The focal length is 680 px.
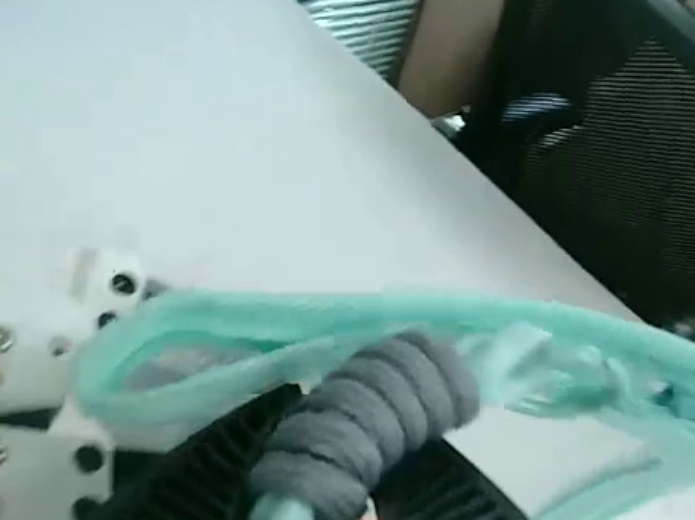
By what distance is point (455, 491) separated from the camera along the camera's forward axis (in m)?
0.099

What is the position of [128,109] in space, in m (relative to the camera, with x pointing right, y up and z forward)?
(-0.142, 0.097, 0.451)

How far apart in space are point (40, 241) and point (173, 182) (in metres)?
0.092

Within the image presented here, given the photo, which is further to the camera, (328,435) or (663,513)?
(663,513)

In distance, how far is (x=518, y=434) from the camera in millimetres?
407

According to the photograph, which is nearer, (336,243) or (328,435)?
(328,435)

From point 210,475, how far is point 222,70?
1.488 ft

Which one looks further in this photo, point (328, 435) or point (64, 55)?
point (64, 55)

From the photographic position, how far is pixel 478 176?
0.557 metres

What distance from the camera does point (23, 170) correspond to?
388mm

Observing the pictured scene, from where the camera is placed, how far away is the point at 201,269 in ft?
1.289

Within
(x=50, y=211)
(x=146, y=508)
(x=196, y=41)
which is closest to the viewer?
(x=146, y=508)

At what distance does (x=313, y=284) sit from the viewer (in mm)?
419

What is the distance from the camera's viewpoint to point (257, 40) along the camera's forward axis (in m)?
0.558

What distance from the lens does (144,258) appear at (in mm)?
382

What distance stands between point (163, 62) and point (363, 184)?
0.542 feet

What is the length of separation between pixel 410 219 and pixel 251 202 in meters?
0.119

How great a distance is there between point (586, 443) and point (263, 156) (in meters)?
0.282

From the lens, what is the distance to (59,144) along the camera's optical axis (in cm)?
41.1

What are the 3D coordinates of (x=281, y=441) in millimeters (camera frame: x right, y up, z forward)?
(-10, -29, 107)

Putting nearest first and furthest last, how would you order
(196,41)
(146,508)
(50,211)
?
(146,508)
(50,211)
(196,41)

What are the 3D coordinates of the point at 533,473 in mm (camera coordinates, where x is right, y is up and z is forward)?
(108, -125, 393)

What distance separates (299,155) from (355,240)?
0.079 meters
